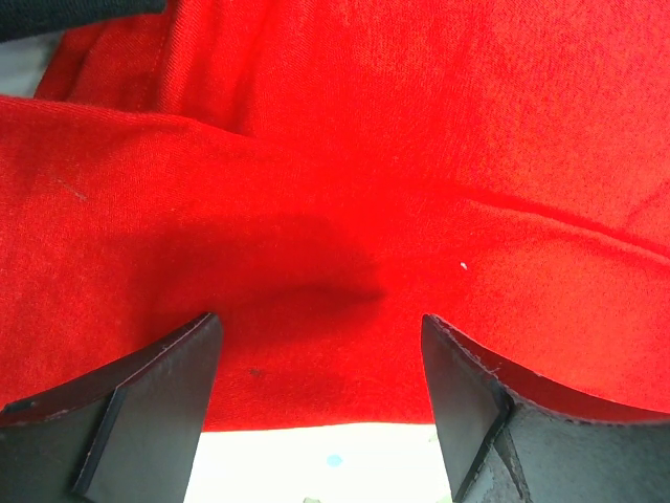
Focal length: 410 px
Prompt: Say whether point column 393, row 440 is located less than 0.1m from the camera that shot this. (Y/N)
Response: N

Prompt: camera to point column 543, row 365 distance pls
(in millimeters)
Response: approx. 216mm

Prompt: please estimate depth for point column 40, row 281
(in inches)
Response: approx. 5.0in

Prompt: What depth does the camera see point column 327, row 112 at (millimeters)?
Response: approx. 137mm

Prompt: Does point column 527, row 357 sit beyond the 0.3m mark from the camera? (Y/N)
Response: N

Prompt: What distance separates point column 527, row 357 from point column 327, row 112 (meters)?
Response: approx. 0.160m

